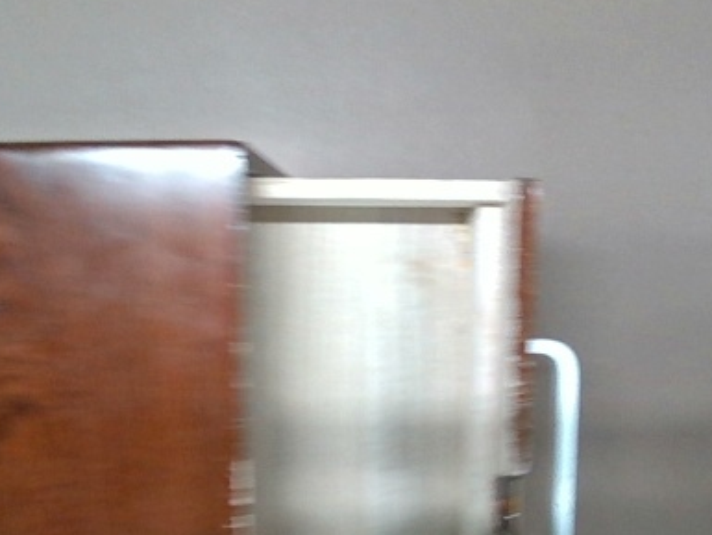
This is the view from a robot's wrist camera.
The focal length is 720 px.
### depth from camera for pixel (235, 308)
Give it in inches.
about 12.3 in

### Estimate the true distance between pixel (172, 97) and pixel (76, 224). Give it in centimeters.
about 23.1 cm

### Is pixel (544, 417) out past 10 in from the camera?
yes

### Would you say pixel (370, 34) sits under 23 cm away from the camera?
no

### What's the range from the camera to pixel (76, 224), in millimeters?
about 314 mm

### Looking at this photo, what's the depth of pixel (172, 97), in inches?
about 20.5 in

